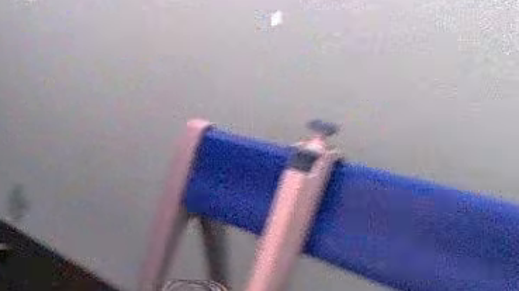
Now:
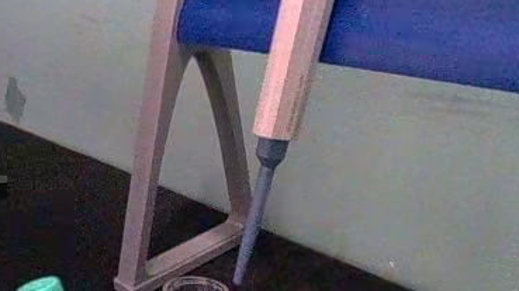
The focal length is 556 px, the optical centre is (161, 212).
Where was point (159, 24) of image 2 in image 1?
[168, 190]
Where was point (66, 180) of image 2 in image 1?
out of view
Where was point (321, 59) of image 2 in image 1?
[304, 253]
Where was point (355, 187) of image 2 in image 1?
out of view
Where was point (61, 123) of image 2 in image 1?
[60, 234]
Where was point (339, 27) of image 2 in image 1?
[320, 229]
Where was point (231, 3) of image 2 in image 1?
[231, 187]
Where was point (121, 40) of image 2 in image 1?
[127, 174]
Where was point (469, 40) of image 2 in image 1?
[420, 263]
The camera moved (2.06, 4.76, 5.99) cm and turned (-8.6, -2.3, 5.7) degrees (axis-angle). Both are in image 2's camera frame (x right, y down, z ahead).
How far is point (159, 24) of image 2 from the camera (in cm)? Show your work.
Same point in image 1: (168, 190)
Lens distortion: small
With the camera's turn undone = (168, 190) rotated by (8.6, 2.3, -5.7) degrees = (184, 104)
Disparity in y = 104 - 24 = 80 px
Pixels from centre = 104 - 212 = -108 px
Depth = (focal length × move down - pixels from centre × move ahead) / disparity = (556 × 4.76 - (-108) × 5.99) / 80 = (2646.56 - (-646.92)) / 80 = 3293.48 / 80 = 41.2 cm
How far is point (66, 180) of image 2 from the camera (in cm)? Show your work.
Same point in image 1: out of view, so can't triangulate
Estimated depth ≈ 69.4 cm
